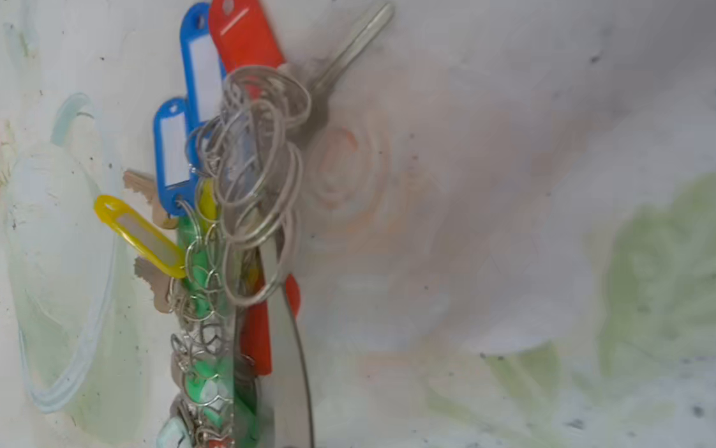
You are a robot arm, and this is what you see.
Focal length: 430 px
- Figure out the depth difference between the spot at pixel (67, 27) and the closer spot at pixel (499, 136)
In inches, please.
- It's 3.5 in deeper.
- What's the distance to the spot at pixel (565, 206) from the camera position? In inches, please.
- 4.7 in.
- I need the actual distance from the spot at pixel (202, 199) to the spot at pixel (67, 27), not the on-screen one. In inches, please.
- Approximately 5.2 in.
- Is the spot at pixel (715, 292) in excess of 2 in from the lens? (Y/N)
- Y
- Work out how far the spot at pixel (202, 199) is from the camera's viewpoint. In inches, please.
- I'd say 6.9 in.
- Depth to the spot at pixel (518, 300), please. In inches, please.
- That's 5.1 in.
